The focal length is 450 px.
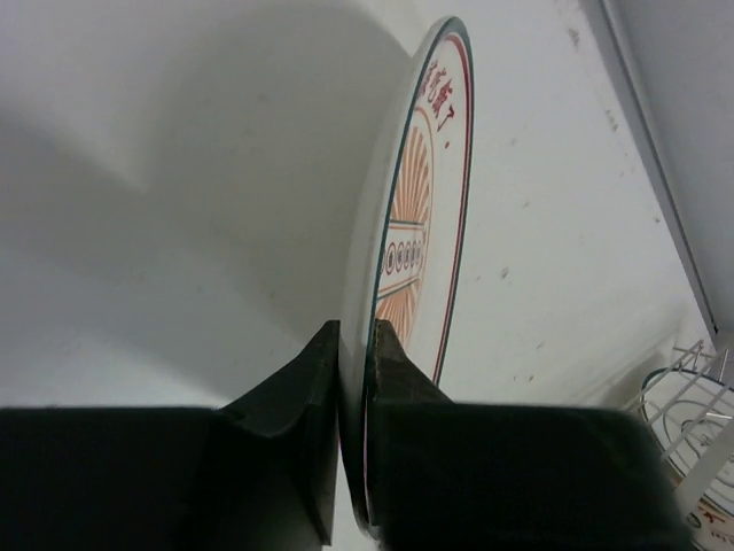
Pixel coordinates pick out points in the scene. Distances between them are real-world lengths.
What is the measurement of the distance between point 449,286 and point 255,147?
118 millimetres

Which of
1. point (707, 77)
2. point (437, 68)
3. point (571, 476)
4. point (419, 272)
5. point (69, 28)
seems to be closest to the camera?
point (571, 476)

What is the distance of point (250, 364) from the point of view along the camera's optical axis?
186 mm

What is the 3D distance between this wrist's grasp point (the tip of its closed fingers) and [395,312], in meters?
0.053

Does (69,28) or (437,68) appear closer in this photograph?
(69,28)

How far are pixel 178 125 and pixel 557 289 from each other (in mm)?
277

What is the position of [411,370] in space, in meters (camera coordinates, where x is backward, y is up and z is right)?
(-0.098, -0.019, 0.009)

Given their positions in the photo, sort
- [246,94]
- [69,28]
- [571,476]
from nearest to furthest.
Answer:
1. [571,476]
2. [69,28]
3. [246,94]

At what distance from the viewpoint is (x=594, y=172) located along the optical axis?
31.8 cm

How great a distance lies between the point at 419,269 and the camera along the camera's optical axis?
8.13 inches

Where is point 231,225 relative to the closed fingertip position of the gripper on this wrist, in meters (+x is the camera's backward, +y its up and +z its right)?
(-0.015, 0.037, -0.045)

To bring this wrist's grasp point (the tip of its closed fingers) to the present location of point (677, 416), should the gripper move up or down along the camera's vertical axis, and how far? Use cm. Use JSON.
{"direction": "down", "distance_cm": 12.4}

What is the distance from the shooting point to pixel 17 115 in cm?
12.2

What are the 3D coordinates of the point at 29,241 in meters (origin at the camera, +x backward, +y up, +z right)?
(-0.130, 0.012, -0.100)

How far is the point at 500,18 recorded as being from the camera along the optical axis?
22.4 centimetres

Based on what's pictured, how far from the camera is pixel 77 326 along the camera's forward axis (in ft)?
0.471

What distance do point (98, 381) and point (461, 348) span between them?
192 mm

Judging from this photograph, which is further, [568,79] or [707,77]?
[707,77]

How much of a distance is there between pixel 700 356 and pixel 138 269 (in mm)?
683

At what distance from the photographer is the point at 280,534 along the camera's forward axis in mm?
68

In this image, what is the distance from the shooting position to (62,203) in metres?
0.133

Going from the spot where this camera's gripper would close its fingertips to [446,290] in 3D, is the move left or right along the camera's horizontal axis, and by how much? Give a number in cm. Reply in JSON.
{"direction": "right", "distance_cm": 4.5}

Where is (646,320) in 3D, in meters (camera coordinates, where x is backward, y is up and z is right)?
(-0.457, -0.040, 0.284)

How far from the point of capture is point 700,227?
19.77 inches

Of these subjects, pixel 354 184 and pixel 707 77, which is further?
pixel 707 77

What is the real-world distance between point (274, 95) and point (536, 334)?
0.816 feet

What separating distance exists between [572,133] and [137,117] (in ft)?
0.844
